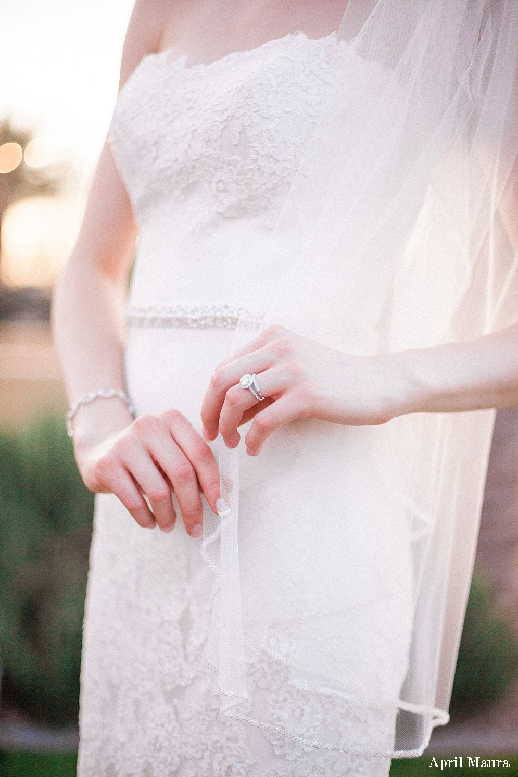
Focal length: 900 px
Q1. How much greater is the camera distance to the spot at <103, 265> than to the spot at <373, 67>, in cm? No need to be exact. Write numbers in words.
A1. eighteen centimetres

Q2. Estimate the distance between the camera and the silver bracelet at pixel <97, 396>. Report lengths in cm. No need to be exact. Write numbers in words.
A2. seventy-four centimetres

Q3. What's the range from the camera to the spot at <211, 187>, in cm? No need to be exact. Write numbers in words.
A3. seventy-one centimetres

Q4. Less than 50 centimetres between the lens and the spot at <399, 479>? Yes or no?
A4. no

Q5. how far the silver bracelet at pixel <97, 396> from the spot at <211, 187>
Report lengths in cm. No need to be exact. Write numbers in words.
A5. nineteen centimetres

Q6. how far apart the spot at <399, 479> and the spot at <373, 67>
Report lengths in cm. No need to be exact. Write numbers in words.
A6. thirty-one centimetres

